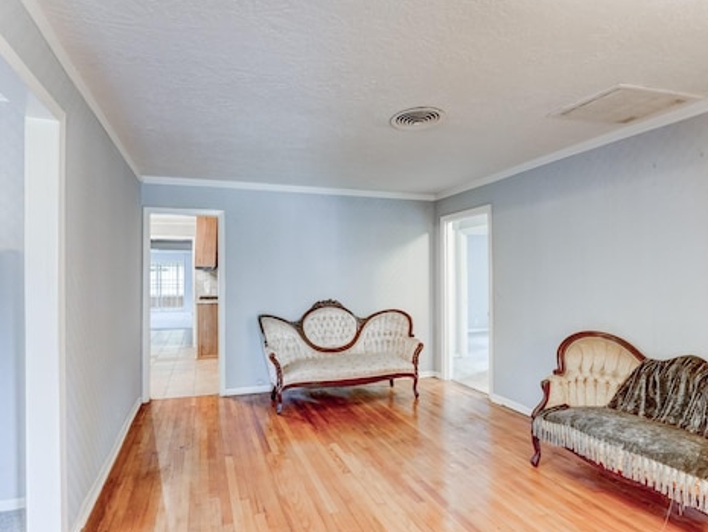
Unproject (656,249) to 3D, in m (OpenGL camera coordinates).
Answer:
(2.06, 0.11, -3.05)

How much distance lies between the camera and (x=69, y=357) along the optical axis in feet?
6.36

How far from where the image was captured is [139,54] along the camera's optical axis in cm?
192

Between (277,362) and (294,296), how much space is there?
93 cm

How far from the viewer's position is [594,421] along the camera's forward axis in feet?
8.79

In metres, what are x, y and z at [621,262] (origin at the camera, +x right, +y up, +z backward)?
(1.97, 0.02, -3.28)

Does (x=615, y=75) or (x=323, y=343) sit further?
(x=323, y=343)

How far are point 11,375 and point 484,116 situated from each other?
3.20 meters

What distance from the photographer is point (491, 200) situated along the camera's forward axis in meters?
4.61

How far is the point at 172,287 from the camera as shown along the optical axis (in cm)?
1482

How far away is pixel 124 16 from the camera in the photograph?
1.64 m

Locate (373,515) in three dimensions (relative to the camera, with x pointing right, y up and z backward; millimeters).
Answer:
(100, -1344, -2303)

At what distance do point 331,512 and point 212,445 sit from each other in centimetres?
130

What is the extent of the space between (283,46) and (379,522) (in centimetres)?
240

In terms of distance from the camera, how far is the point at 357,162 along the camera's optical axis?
390 centimetres

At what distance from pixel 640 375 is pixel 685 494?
0.91 m

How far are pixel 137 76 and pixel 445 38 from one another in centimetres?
153

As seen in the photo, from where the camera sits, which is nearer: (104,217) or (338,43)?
(338,43)

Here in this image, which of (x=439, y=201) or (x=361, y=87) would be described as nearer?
(x=361, y=87)

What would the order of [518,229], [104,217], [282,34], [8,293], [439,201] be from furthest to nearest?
[439,201] > [518,229] > [104,217] > [8,293] > [282,34]

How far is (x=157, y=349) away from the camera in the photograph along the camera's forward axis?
747 cm

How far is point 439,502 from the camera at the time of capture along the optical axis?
2467 millimetres

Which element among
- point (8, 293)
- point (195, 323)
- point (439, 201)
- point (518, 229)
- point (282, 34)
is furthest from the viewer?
point (195, 323)
